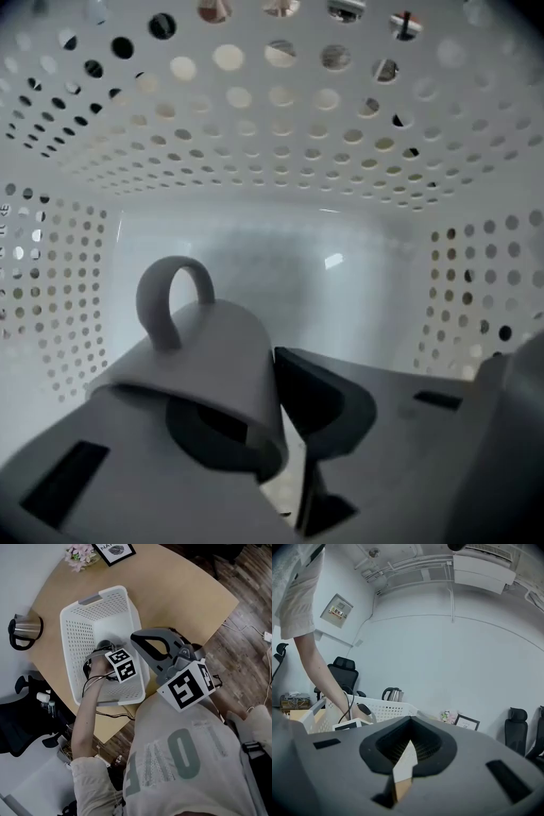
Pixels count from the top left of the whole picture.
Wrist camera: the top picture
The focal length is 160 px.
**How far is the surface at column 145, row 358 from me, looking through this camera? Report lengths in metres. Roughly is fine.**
0.06

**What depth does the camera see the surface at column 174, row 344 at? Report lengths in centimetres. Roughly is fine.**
6

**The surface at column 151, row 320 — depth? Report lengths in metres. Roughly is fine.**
0.06

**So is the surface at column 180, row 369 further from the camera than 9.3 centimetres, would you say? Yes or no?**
no

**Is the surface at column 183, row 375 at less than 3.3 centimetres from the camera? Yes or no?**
no

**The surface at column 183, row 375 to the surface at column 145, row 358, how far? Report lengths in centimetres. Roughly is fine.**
2

